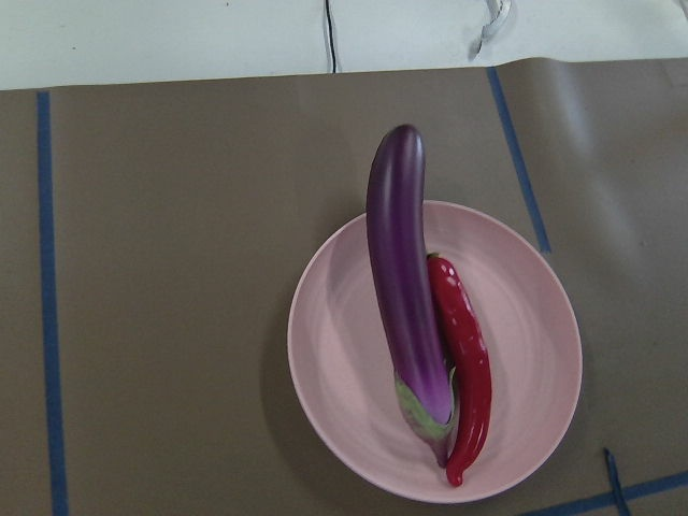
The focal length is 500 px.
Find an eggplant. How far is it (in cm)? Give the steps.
Position in the image: (398, 253)
Endpoints: (388, 132), (425, 440)
Apparent size = sqrt((425 - 388)^2 + (440 - 132)^2) = 310 px
True size: about 22.4 cm
Depth = focal length * true size / apparent size = 500 * 22.4 / 310 = 36.1 cm
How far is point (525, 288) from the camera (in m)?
0.407
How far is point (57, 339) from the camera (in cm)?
35.2
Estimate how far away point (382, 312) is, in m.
0.352
